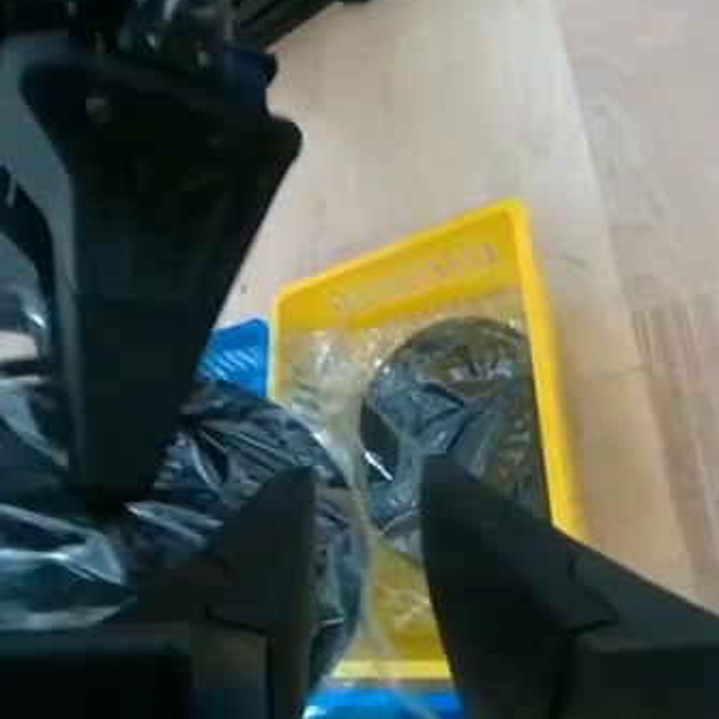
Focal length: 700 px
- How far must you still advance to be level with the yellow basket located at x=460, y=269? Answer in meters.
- 0.162 meters.
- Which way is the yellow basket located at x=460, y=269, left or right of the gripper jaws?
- Right.
